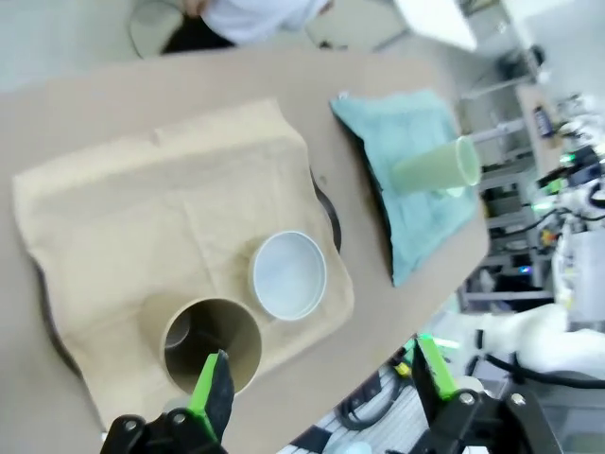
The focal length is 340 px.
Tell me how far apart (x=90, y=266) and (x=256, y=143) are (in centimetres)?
26.9

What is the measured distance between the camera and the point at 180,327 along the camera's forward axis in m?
0.37

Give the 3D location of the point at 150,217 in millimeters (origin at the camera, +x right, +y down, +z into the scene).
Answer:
(-178, -17, 379)

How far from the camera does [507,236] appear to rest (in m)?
2.21

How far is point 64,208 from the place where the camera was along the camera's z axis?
314 millimetres

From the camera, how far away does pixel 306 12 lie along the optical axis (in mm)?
808

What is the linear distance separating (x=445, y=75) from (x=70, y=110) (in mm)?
3341

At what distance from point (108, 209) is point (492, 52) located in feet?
15.84

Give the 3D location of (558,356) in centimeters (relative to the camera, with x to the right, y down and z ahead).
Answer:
(62.4, 30.2, 63.0)

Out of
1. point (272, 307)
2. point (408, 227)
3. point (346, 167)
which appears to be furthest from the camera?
point (408, 227)

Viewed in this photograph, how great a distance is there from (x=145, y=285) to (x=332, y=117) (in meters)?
0.42

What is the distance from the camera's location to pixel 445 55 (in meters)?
2.99

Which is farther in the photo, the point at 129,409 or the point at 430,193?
the point at 430,193

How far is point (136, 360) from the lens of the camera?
0.35 m

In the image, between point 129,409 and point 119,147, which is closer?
point 129,409

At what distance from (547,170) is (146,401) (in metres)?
2.29

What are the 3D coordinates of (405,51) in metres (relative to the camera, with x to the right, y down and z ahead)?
(0.851, -1.483, 2.476)

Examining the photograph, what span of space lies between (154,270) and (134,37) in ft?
4.35

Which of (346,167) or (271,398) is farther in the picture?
(346,167)

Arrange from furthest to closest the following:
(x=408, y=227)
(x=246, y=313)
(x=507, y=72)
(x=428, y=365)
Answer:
(x=507, y=72), (x=408, y=227), (x=246, y=313), (x=428, y=365)

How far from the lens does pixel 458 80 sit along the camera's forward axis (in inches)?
120.32

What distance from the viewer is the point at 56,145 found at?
0.32 m

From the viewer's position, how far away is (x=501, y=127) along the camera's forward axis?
1876 mm
